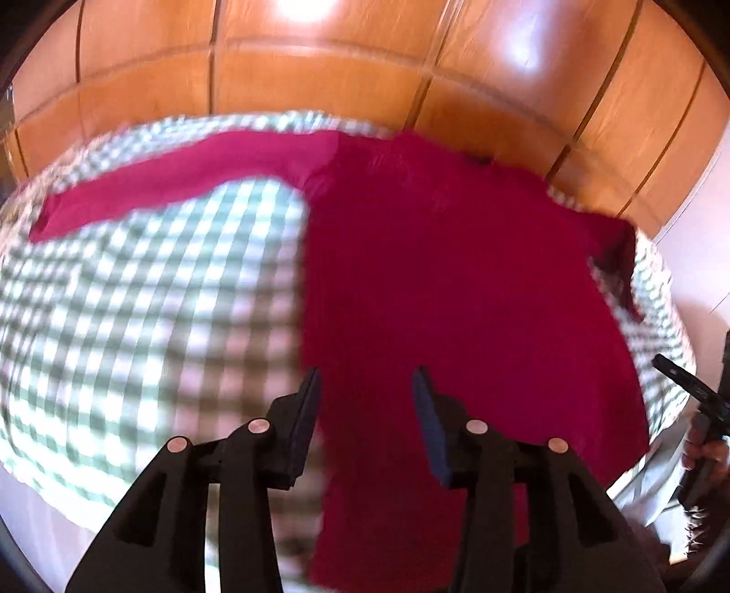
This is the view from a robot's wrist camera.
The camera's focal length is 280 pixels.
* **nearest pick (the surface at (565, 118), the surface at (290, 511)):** The surface at (290, 511).
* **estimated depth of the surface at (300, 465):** 7.4 centimetres.
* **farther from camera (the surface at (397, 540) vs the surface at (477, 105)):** The surface at (477, 105).
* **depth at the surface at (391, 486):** 13.4 centimetres.
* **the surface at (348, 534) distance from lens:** 11.4 centimetres.
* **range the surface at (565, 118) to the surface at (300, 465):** 69.9 centimetres.
